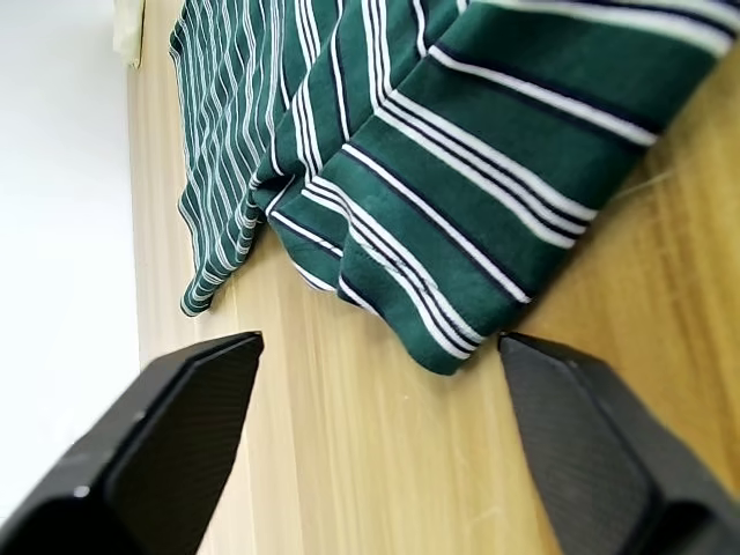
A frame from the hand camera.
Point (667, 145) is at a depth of 7.2 centimetres.
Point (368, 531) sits 14.7 centimetres from the camera.
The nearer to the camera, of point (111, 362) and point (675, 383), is point (675, 383).
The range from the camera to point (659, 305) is 7.5 centimetres.
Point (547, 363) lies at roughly 7.0 centimetres from the camera.
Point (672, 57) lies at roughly 6.4 centimetres from the camera.
